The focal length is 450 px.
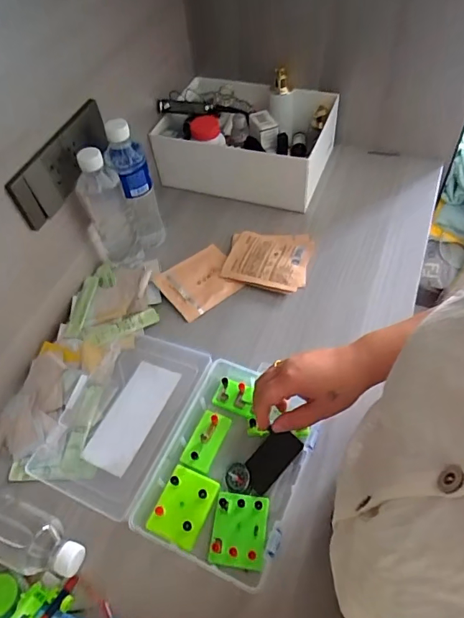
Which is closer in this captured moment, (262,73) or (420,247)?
(420,247)

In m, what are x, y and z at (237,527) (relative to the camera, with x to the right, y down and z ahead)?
(0.006, 0.245, 0.506)

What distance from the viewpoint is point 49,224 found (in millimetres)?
612

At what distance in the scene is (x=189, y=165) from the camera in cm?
81.2

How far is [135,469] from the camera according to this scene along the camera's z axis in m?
0.543

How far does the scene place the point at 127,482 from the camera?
0.530 meters

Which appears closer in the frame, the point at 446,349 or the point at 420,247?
the point at 446,349

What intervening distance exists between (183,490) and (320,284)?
367mm

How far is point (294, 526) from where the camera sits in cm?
50.2

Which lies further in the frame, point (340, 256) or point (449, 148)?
point (449, 148)

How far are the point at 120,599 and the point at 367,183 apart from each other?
0.762 m

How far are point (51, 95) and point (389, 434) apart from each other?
550 millimetres

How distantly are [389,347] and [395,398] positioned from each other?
0.507 feet

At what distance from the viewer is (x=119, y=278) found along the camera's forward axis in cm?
70.2

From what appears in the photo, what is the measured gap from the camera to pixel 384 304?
69.5cm

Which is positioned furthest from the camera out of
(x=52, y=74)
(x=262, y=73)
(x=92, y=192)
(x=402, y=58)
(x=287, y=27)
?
(x=262, y=73)

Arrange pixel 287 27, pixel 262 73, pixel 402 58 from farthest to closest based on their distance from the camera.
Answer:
1. pixel 262 73
2. pixel 287 27
3. pixel 402 58

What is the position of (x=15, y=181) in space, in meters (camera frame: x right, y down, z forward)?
(-0.260, -0.153, 0.542)

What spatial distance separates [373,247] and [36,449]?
587mm

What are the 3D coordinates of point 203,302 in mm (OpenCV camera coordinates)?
(-44, -10, 708)

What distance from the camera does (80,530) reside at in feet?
1.701

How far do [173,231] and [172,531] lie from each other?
541 mm

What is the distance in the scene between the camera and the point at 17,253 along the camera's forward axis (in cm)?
59.8
